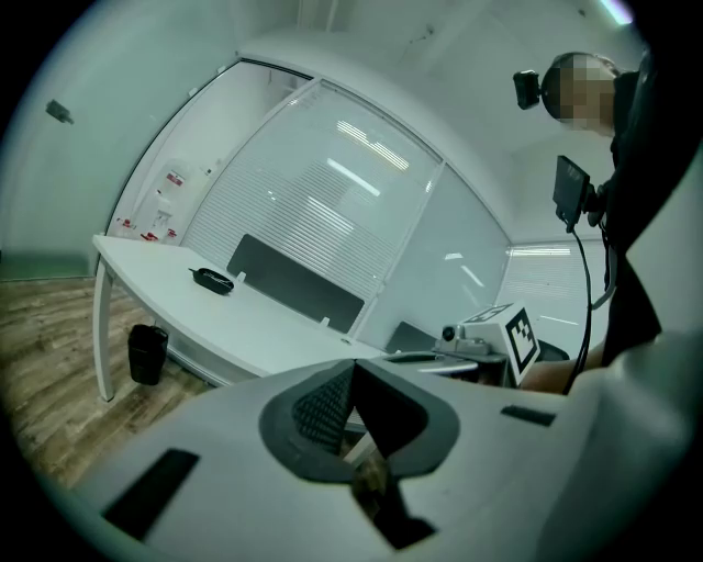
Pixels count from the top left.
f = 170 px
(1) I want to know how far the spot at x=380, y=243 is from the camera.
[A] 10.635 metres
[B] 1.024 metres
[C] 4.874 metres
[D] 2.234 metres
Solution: B
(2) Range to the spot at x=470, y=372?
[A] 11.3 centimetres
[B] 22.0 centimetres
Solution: A
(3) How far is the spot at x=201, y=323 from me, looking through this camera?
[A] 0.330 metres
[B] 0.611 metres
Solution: A
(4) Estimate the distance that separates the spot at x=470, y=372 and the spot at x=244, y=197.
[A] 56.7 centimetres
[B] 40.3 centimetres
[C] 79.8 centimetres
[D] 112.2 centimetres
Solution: D
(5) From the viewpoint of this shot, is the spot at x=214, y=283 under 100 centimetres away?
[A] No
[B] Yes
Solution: B
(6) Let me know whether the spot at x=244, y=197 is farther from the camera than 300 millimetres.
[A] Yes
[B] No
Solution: A
